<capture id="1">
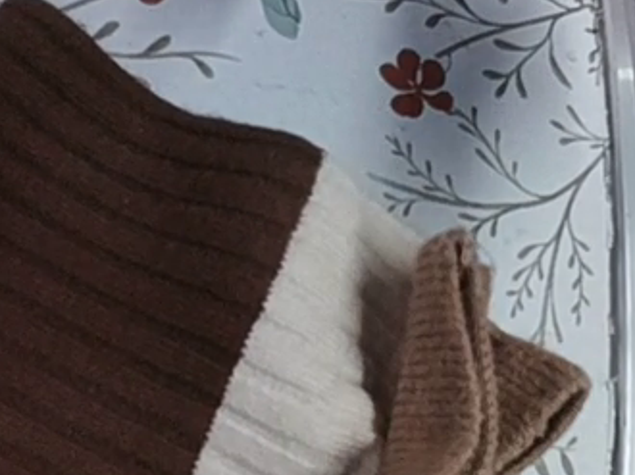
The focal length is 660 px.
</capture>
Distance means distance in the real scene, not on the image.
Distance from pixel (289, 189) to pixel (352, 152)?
Roughly 3.0 centimeters.
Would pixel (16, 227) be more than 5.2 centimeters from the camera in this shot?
Yes.
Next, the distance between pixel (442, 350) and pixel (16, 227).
Roughly 6.5 centimeters.
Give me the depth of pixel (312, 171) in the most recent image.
Roughly 10.4 centimeters.
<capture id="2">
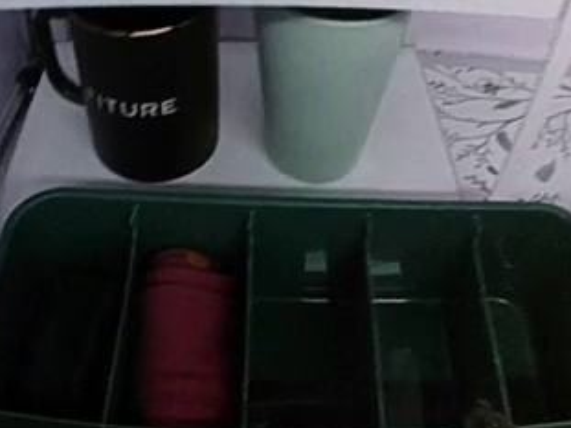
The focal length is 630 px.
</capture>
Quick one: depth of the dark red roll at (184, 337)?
Roughly 29.3 centimeters.
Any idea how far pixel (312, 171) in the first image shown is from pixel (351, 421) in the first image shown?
Roughly 3.9 centimeters.
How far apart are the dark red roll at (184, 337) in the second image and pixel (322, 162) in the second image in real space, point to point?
Roughly 14.0 centimeters.
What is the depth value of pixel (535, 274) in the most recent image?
Roughly 35.4 centimeters.
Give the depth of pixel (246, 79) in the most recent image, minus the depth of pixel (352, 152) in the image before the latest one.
31.8 centimeters.
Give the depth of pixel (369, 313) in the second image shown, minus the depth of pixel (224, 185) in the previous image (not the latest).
19.8 centimeters.
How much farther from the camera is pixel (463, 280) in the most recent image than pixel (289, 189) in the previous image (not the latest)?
23.7 centimeters.
